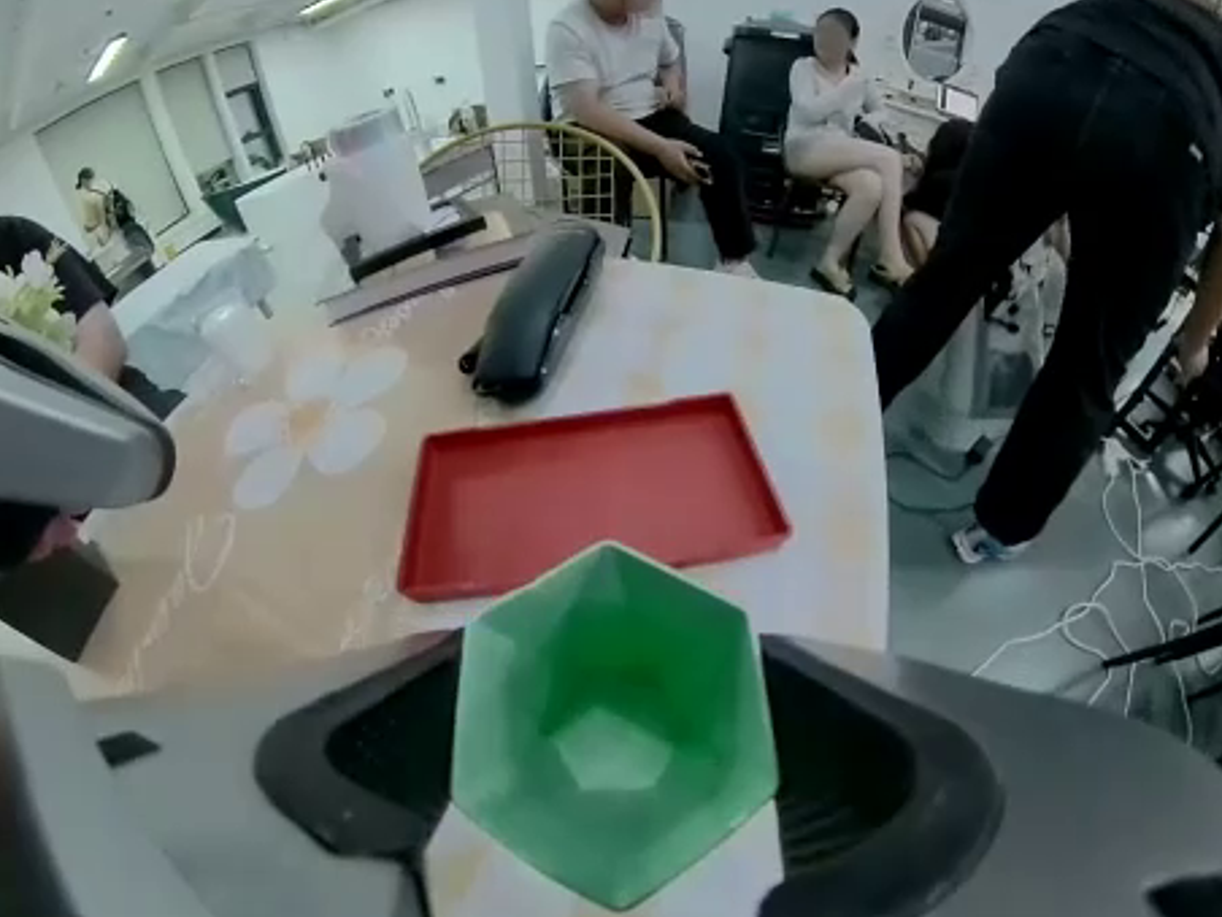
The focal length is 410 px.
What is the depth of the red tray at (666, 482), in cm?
23.0
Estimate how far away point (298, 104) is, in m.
3.017
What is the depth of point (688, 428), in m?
0.248
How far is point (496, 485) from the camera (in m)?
0.229
